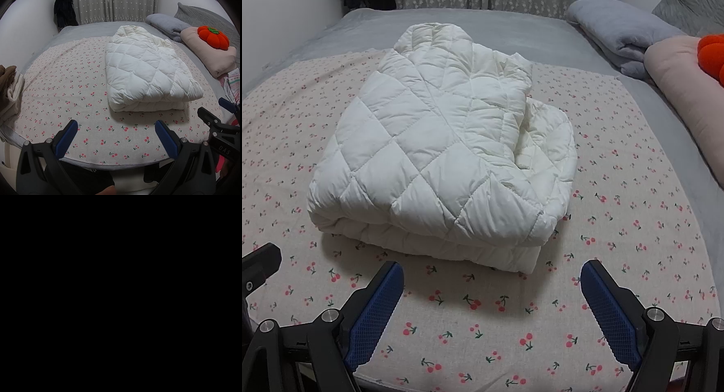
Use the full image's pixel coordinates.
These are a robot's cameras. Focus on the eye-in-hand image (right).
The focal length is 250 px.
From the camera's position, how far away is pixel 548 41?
2.952 ft

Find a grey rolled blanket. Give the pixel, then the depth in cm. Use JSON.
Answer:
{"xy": [618, 26], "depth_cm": 72.9}

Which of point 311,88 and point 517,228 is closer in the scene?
point 517,228

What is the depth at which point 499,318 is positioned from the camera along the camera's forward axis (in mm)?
222

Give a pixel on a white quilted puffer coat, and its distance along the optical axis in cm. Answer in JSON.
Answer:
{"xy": [446, 153], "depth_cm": 19.0}

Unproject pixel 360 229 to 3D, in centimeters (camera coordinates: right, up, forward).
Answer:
(-12.1, -3.3, 22.8)

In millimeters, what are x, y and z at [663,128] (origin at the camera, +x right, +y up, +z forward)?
(444, 167, 494)

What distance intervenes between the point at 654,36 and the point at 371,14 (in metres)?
1.527

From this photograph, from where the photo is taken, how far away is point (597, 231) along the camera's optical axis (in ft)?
0.946

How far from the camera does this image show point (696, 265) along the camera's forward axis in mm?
253

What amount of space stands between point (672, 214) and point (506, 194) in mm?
315

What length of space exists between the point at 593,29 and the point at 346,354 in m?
1.234

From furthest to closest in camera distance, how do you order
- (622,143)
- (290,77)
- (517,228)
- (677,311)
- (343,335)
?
(290,77), (622,143), (677,311), (517,228), (343,335)

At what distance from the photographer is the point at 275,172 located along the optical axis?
1.073 feet

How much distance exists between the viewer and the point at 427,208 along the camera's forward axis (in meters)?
0.174

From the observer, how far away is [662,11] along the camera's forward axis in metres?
1.056

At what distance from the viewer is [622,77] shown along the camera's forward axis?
2.285 feet

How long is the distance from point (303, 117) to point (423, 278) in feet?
1.527

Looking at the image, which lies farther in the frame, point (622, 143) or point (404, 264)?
point (622, 143)
